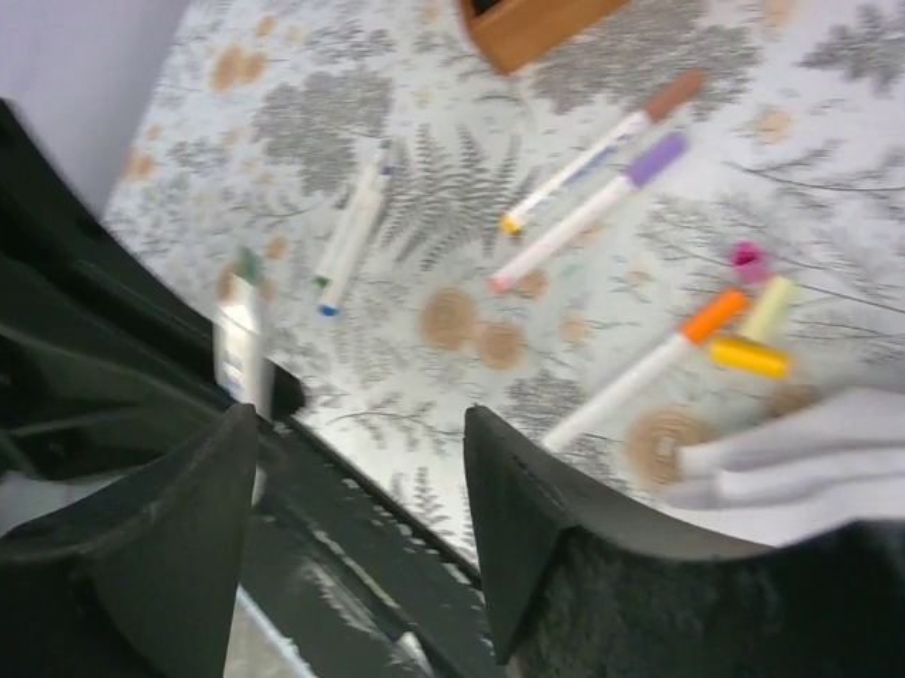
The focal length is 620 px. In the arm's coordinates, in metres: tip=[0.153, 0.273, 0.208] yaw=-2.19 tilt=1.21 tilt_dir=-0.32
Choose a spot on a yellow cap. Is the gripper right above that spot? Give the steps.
Yellow cap: at (734, 352)
Spot straight below the gripper: (618, 452)
Offset right in the image ≈ 0.056 m
Offset up in the image ≈ 0.041 m
Image right, in the arm's axes = (cos(yaw), sin(yaw)) = (cos(-2.19), sin(-2.19)) = (-0.580, -0.814)
Image up, in the arm's axes = (-sin(yaw), cos(yaw)) = (0.814, -0.580)
Move = offset right × image right + offset up × image up = 0.056 × (-0.580, -0.814) + 0.041 × (0.814, -0.580) = (0.001, -0.069) m
Target = tip + move = (0.153, 0.273) + (0.001, -0.069) = (0.154, 0.204) m
Distance to move = √(0.001² + (-0.069)²) = 0.069 m
Lined up (within 0.02 m)? 0.069 ≥ 0.02, so no
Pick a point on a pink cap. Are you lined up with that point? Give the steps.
Pink cap: at (751, 267)
Spot straight below the gripper: (618, 452)
Offset right in the image ≈ 0.069 m
Offset up in the image ≈ 0.075 m
Image right, in the arm's axes = (cos(yaw), sin(yaw)) = (cos(-2.19), sin(-2.19)) = (-0.580, -0.814)
Image up, in the arm's axes = (-sin(yaw), cos(yaw)) = (0.814, -0.580)
Move = offset right × image right + offset up × image up = 0.069 × (-0.580, -0.814) + 0.075 × (0.814, -0.580) = (0.021, -0.100) m
Target = tip + move = (0.153, 0.273) + (0.021, -0.100) = (0.174, 0.173) m
Distance to move = √(0.021² + (-0.100)²) = 0.102 m
Lined up (within 0.02 m)? 0.102 ≥ 0.02, so no
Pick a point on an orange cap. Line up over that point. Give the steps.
Orange cap: at (730, 302)
Spot straight below the gripper: (618, 452)
Offset right in the image ≈ 0.058 m
Offset up in the image ≈ 0.066 m
Image right, in the arm's axes = (cos(yaw), sin(yaw)) = (cos(-2.19), sin(-2.19)) = (-0.580, -0.814)
Image up, in the arm's axes = (-sin(yaw), cos(yaw)) = (0.814, -0.580)
Move = offset right × image right + offset up × image up = 0.058 × (-0.580, -0.814) + 0.066 × (0.814, -0.580) = (0.020, -0.085) m
Target = tip + move = (0.153, 0.273) + (0.020, -0.085) = (0.173, 0.188) m
Distance to move = √(0.020² + (-0.085)²) = 0.087 m
Lined up to begin with (within 0.02 m)? 0.087 ≥ 0.02, so no
